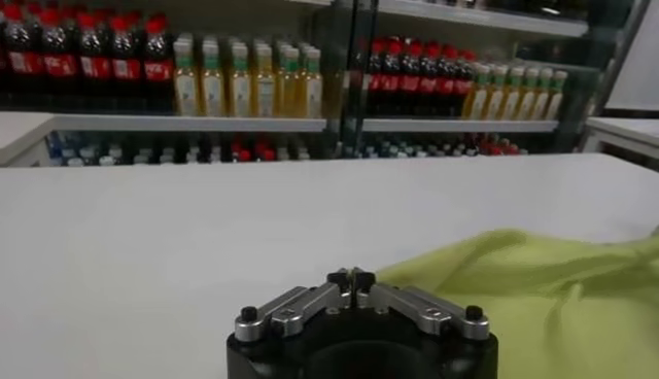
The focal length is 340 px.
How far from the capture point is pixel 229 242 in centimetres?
34.6

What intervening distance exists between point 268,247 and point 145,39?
79.8cm

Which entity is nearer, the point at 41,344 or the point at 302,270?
the point at 41,344

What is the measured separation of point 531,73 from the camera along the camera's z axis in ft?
4.128

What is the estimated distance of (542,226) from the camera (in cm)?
45.0

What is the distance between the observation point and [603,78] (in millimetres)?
1220

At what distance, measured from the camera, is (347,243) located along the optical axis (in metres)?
0.367

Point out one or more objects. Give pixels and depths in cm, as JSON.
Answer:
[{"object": "T-shirt", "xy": [556, 298], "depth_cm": 29.2}]

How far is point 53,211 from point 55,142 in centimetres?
84.9

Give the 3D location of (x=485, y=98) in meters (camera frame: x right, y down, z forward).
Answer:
(0.571, -0.353, 1.238)

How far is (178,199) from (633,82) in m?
2.805

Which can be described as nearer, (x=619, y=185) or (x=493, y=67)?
(x=619, y=185)

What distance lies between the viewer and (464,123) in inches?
47.79

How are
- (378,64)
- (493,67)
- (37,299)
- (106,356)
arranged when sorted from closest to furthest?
1. (106,356)
2. (37,299)
3. (378,64)
4. (493,67)

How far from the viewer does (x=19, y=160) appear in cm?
57.5

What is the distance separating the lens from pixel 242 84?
0.963 metres

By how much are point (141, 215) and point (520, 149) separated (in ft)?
5.121

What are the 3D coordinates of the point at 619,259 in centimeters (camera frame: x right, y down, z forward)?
(26.0, 5.8, 30.2)
